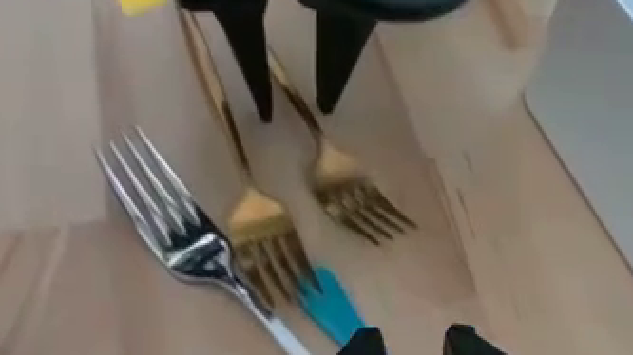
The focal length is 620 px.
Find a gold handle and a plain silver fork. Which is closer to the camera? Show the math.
Gold handle: pixel (198, 48), depth ≈ 29.4 cm
Plain silver fork: pixel (181, 234), depth ≈ 24.1 cm
Compare the depths: 24.1 < 29.4
Closer to the camera: plain silver fork
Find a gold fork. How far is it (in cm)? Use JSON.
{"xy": [350, 196], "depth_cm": 26.7}
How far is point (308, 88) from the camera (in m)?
0.295
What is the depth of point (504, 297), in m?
0.255
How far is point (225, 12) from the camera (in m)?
0.224
